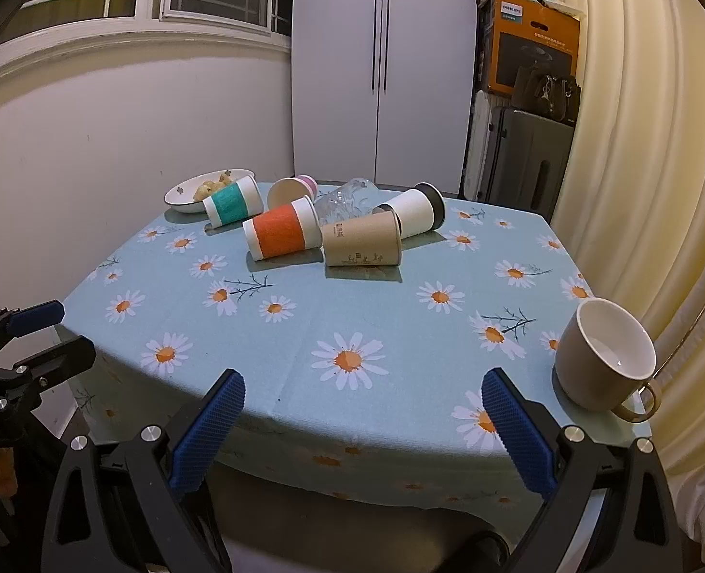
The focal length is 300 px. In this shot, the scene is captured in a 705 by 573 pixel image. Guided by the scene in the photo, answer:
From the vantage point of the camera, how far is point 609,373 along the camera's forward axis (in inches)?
6.12

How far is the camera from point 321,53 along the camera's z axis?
49.71 inches

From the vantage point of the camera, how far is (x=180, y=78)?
68.9cm

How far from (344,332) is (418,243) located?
203 mm

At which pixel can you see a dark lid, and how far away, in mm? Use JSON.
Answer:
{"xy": [434, 205], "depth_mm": 402}

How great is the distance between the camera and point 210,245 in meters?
0.421

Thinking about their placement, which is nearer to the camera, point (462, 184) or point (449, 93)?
point (449, 93)

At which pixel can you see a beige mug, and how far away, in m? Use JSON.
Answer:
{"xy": [605, 362], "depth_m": 0.157}

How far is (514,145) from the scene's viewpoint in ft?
3.138

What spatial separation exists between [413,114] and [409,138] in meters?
0.142

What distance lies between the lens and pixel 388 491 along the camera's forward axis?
27.6cm

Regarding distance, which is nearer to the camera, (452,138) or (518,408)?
(518,408)

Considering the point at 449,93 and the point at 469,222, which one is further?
the point at 449,93

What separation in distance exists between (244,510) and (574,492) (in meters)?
0.650

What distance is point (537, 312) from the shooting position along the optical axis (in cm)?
30.4

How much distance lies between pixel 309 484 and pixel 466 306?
0.301 metres

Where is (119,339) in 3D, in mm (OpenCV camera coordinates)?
(-273, 60, 262)

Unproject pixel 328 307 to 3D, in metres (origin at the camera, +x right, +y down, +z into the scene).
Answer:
(-0.025, 0.022, 0.314)

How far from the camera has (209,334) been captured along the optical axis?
0.916 ft
